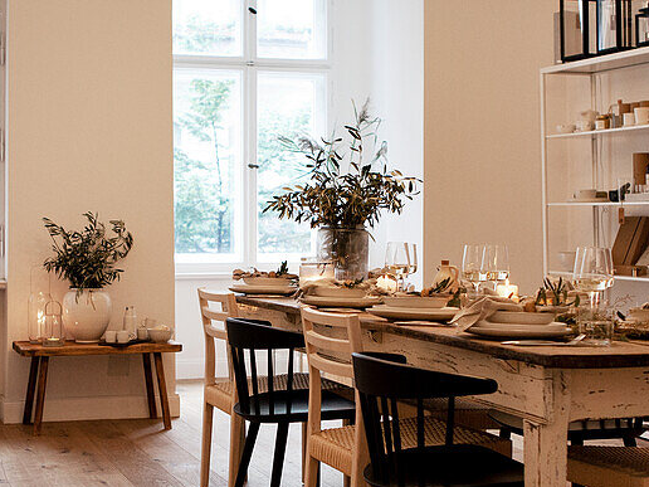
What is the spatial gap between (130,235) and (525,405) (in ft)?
12.9

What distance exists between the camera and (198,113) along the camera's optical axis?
808cm

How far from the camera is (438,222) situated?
6.81 metres

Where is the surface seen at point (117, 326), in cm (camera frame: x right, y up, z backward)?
(-116, -47, -623)

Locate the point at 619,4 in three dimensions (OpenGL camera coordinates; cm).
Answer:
(157, 127, -600)

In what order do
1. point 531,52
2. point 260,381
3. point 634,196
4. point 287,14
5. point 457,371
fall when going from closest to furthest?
point 457,371
point 260,381
point 634,196
point 531,52
point 287,14

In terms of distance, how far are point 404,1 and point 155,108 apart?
186 centimetres

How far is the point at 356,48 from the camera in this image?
27.2 ft

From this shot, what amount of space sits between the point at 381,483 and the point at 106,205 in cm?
383

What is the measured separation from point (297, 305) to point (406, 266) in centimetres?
41

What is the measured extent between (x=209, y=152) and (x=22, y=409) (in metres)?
2.69

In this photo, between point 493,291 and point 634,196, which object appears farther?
point 634,196

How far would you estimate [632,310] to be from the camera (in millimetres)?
2977

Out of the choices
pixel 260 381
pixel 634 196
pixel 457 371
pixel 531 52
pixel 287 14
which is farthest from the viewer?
pixel 287 14

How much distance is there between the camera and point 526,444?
2.64 meters

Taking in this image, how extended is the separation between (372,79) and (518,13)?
1.45 metres

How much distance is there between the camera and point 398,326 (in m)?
3.10

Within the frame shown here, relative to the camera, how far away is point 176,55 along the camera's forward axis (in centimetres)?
796

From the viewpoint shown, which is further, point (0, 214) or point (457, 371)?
point (0, 214)

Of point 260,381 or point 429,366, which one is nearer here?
point 429,366

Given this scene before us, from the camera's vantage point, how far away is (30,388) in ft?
19.7

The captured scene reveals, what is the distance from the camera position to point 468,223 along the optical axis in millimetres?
6860

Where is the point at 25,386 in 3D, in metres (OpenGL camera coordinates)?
(-1.65, -0.79, -6.10)
